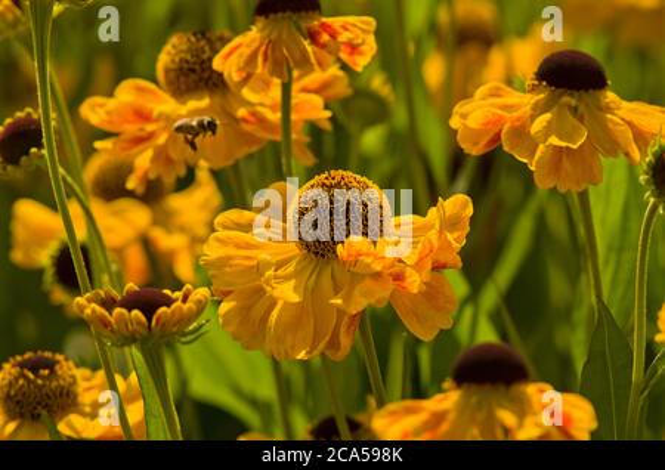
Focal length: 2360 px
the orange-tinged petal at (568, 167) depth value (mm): 526
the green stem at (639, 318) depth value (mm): 502
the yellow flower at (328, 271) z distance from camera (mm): 507
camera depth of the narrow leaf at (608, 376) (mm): 531
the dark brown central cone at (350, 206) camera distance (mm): 506
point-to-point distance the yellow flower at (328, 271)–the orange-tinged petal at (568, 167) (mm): 61
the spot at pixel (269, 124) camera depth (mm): 610
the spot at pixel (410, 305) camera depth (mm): 492
